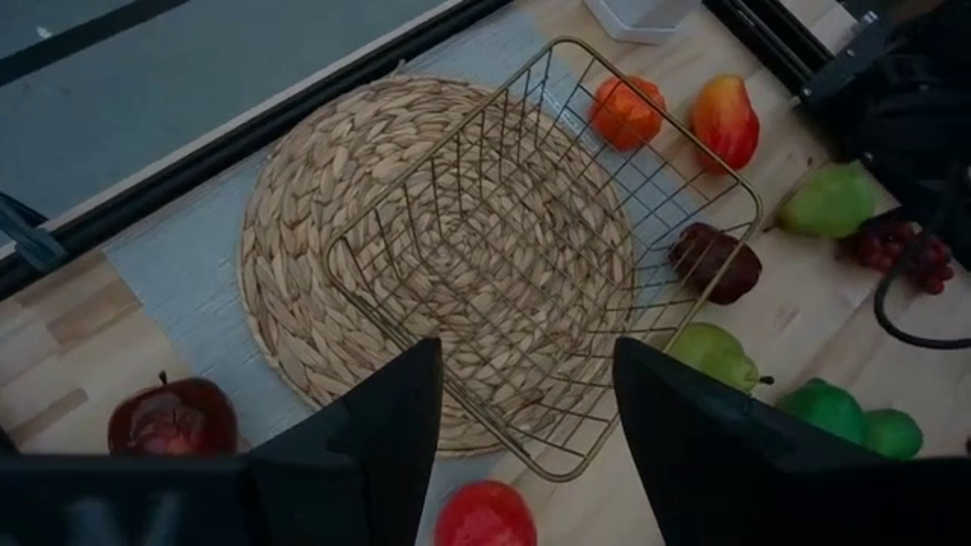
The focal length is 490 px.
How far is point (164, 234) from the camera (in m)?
0.425
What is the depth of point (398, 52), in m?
0.508
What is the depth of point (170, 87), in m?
1.297
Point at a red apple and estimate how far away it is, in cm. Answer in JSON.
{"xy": [173, 419], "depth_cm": 32.9}
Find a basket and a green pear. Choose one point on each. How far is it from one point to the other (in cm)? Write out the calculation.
Basket: at (501, 257), depth ≈ 47.4 cm
Green pear: at (830, 205), depth ≈ 52.4 cm
Offset across the image ≈ 36.1 cm
Depth offset = 52.4 − 47.4 = 5.0 cm
Distance = √(offset across the image² + depth offset²) = √(36.1² + 5.0²) = 36.4 cm
